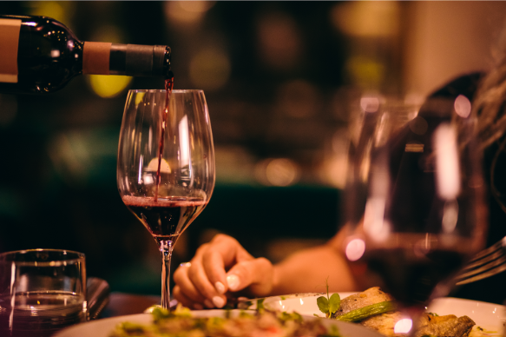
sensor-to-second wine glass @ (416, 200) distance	48cm
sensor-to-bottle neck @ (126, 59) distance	70cm
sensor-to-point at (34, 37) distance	74cm
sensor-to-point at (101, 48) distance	71cm
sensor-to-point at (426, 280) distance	50cm
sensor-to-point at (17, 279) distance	65cm
